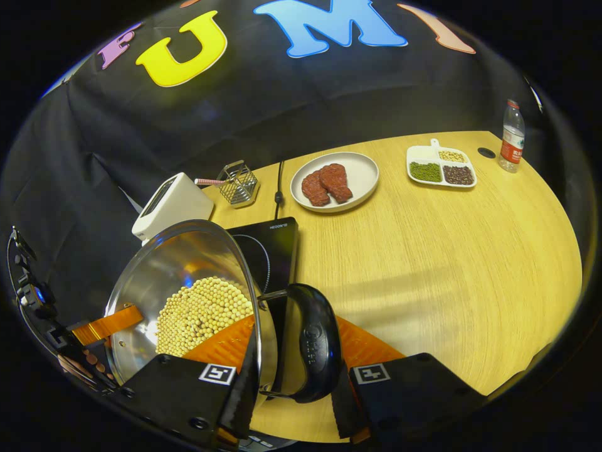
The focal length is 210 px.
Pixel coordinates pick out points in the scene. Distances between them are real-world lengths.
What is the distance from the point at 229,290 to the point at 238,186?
35.3 centimetres

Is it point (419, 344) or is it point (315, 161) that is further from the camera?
point (315, 161)

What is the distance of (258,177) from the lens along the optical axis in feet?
2.026

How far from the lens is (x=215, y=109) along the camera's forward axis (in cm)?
47.4

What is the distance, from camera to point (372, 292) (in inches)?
10.74

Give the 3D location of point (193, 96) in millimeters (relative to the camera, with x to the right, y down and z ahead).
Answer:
(-317, -448, 422)

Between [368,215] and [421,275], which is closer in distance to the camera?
[421,275]

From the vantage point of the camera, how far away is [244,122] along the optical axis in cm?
52.1

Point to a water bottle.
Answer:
(510, 134)

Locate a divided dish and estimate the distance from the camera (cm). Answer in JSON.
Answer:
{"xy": [442, 169], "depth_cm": 35.5}

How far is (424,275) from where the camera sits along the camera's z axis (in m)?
0.255

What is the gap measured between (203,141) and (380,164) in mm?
553

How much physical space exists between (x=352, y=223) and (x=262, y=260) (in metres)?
0.186

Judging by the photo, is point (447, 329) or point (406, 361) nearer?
point (406, 361)

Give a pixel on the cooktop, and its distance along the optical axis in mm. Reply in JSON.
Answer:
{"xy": [273, 248], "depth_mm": 322}

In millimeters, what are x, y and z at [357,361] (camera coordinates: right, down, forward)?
(28, 72, 72)

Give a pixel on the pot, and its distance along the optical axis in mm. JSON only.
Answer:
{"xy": [179, 270], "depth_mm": 225}

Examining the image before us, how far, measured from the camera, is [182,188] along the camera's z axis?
45.6cm

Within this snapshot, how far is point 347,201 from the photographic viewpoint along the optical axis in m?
0.408

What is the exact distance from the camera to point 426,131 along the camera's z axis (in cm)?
48.8

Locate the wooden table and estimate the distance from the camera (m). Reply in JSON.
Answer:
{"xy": [442, 264], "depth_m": 0.252}

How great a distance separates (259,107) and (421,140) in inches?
19.12
